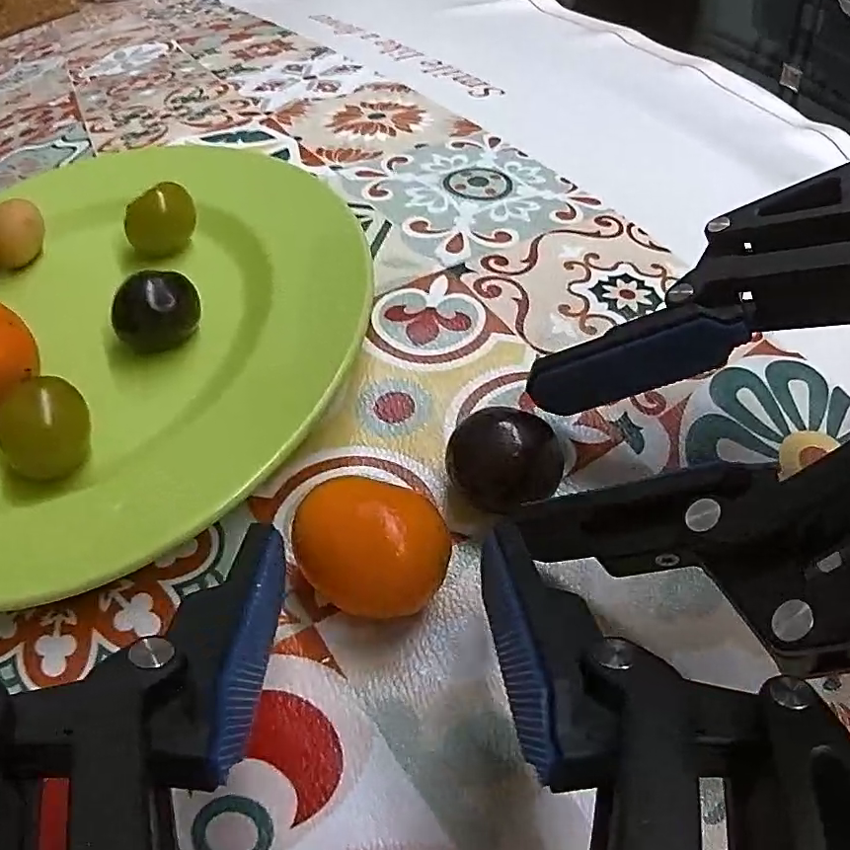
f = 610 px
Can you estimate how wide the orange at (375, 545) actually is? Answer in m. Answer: 0.033
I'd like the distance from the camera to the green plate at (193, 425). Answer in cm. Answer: 15.9
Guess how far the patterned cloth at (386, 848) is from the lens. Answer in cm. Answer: 9.8
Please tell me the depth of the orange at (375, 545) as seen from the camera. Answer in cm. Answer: 12.0
